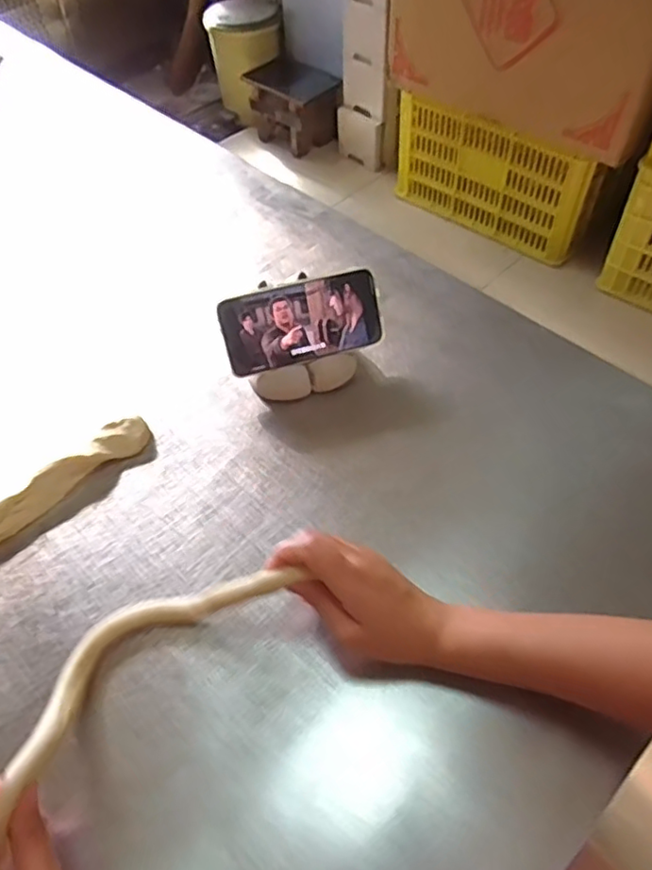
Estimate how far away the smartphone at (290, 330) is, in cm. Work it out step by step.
Opposite edges: (223, 340), (378, 301)
Actual size across the view ~ 14.9 cm
Size in the image = sqrt((378 - 223)**2 + (340 - 301)**2) = 160 px
Focal length ~ 610 px
Depth = focal length * actual size / size in the image = 610 * 14.9 / 160 = 56.8 cm
